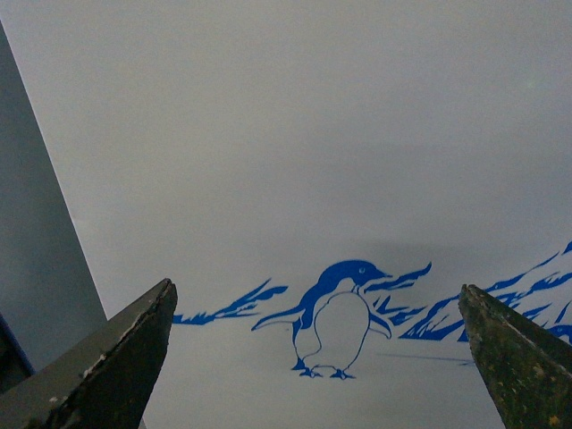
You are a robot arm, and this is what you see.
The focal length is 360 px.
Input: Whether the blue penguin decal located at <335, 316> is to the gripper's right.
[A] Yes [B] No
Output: [A] Yes
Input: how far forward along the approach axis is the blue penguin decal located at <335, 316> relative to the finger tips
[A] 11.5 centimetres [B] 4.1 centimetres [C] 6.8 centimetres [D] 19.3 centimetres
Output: [A] 11.5 centimetres
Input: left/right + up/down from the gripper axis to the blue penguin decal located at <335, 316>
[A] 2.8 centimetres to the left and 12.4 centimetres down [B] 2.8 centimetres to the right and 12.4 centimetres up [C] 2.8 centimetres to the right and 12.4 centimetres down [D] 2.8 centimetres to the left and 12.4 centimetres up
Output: [C] 2.8 centimetres to the right and 12.4 centimetres down
